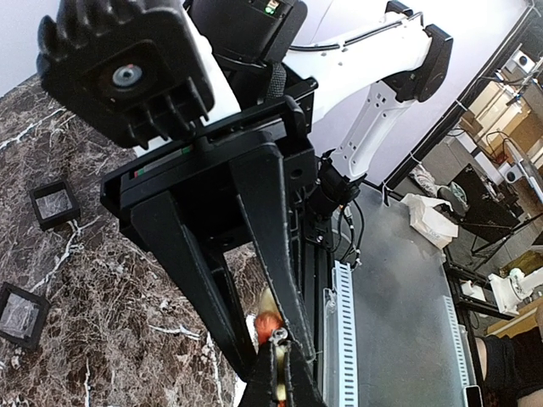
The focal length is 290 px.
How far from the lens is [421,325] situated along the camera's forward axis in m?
0.55

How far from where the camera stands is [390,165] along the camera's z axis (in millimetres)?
790

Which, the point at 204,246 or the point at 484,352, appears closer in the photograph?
the point at 204,246

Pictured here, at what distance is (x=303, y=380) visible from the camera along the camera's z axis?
6.7 cm

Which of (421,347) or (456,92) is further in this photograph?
(456,92)

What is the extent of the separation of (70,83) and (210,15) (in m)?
0.12

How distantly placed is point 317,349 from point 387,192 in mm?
569

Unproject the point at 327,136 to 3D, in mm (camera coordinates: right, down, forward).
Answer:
(158, -172, 743)

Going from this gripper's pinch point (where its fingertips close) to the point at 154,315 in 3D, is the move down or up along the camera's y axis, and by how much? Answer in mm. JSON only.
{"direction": "down", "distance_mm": 99}

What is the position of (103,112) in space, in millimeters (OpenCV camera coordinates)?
(-44, -24, 68)

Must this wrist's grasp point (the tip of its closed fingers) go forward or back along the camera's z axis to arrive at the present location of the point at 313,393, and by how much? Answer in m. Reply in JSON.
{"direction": "back", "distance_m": 0.031}

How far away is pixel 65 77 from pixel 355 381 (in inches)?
20.30

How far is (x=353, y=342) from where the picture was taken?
17.89 inches

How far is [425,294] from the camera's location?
24.59 inches

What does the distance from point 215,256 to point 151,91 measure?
0.10m

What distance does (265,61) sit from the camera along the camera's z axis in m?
0.18

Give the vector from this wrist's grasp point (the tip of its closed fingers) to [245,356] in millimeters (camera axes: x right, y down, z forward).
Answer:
(-10, 1, 2)

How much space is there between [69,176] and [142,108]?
1.505 ft

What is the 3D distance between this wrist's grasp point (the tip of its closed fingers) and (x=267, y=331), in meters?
0.01

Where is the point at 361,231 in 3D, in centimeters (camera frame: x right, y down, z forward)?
(22.1, 6.8, 66.0)

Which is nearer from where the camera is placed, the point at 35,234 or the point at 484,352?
the point at 35,234

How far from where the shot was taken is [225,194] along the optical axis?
12.9 centimetres

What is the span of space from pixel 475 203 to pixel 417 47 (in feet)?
10.90

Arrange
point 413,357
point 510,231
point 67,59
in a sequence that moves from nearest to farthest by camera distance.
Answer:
point 67,59 → point 413,357 → point 510,231

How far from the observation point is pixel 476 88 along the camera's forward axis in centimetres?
56.4

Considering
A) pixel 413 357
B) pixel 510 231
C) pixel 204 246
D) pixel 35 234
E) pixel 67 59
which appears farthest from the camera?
pixel 510 231

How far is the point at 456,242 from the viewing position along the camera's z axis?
2537mm
